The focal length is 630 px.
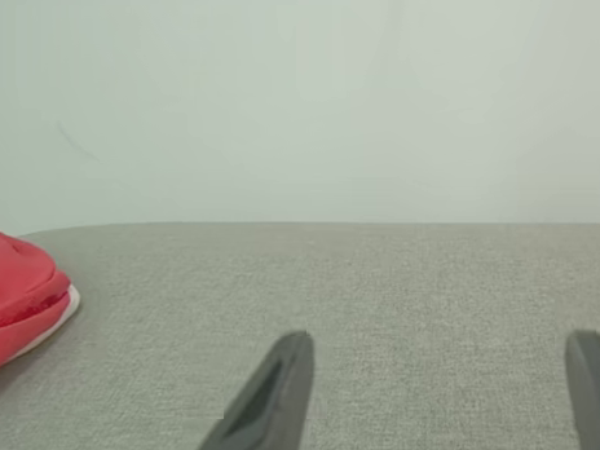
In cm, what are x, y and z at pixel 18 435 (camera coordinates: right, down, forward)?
(-12.1, 9.1, 28.3)

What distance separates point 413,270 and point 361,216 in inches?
10.81

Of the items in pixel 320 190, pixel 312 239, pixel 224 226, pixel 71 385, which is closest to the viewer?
pixel 71 385

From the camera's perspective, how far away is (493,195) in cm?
61.7

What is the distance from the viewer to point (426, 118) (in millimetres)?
606

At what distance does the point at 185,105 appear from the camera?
0.648 metres

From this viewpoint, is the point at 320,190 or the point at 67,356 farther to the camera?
the point at 320,190

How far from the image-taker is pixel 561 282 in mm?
339

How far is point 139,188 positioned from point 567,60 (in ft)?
1.431

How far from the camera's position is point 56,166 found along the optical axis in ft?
2.281

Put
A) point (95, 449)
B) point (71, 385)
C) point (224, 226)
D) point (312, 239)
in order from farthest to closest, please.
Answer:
point (224, 226) → point (312, 239) → point (71, 385) → point (95, 449)

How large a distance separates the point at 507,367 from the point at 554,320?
50 millimetres

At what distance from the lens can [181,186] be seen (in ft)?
2.220

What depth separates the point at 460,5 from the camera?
569 millimetres

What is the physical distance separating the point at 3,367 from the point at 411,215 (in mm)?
408

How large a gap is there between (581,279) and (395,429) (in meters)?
0.164

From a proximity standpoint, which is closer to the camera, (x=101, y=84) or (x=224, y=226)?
(x=224, y=226)

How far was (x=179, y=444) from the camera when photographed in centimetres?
26.0

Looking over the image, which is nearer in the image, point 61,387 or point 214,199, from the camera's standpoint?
point 61,387

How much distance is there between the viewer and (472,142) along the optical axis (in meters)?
0.605

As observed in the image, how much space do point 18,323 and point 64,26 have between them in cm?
39.5

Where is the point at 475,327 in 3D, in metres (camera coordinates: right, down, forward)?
(0.088, 0.051, 0.305)

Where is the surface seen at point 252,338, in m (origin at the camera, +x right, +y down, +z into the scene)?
(-0.024, 0.058, 0.324)
